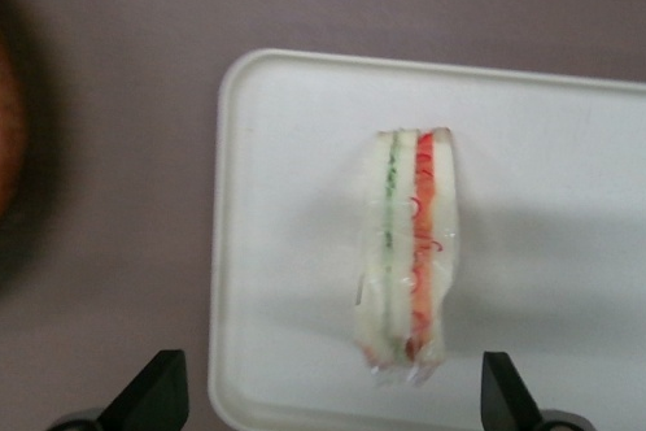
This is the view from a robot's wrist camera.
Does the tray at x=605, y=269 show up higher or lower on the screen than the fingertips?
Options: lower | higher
higher
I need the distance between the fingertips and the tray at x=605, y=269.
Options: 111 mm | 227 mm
227 mm
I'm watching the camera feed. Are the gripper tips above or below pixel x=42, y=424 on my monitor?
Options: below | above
above
